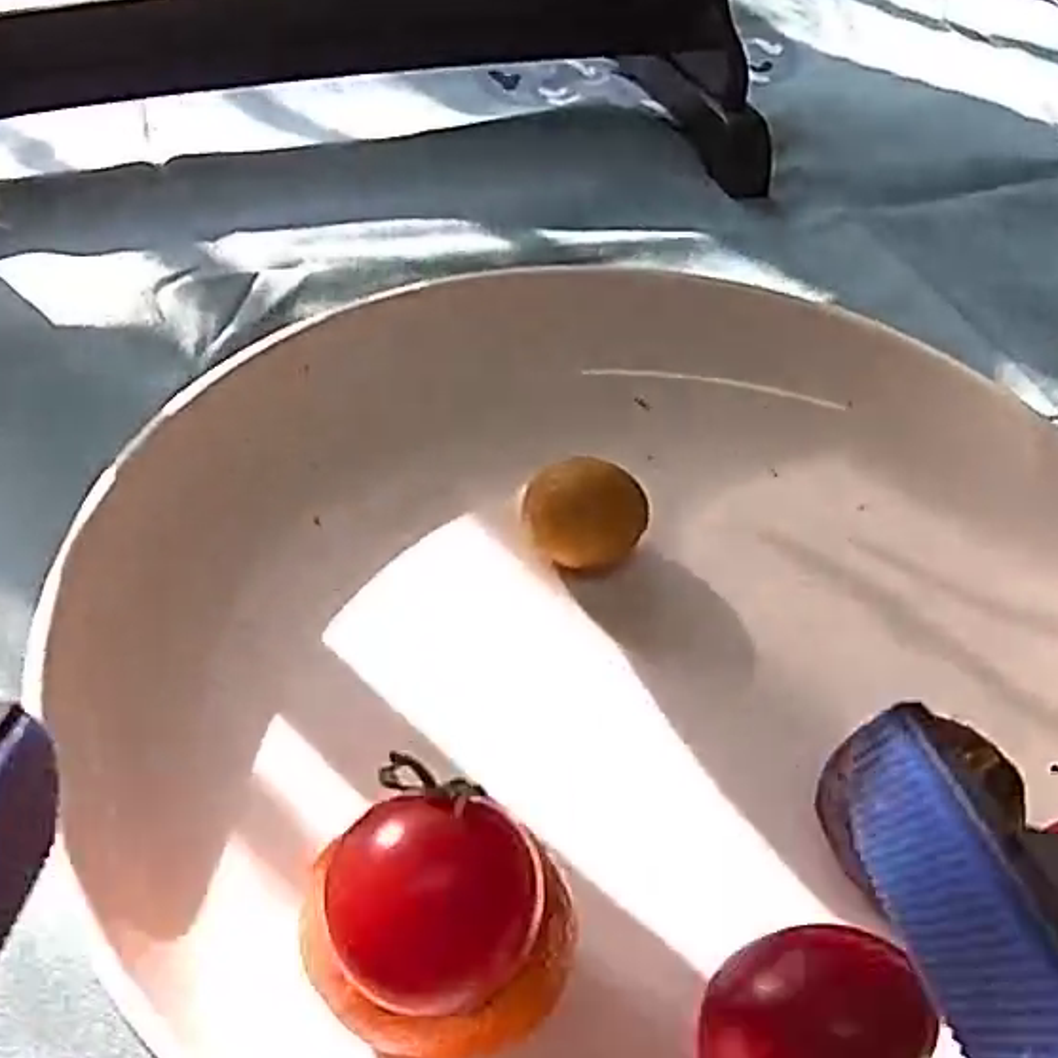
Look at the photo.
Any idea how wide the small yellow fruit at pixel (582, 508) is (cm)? I'd put it at 2.8 cm.
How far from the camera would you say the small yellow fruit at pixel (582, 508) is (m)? 0.264 m from the camera.
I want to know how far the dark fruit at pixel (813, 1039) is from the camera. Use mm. About 139 mm from the camera.
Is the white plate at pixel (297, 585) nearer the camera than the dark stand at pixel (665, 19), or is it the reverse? The white plate is closer.
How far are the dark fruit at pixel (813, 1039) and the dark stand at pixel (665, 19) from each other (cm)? They're about 39.8 cm apart.
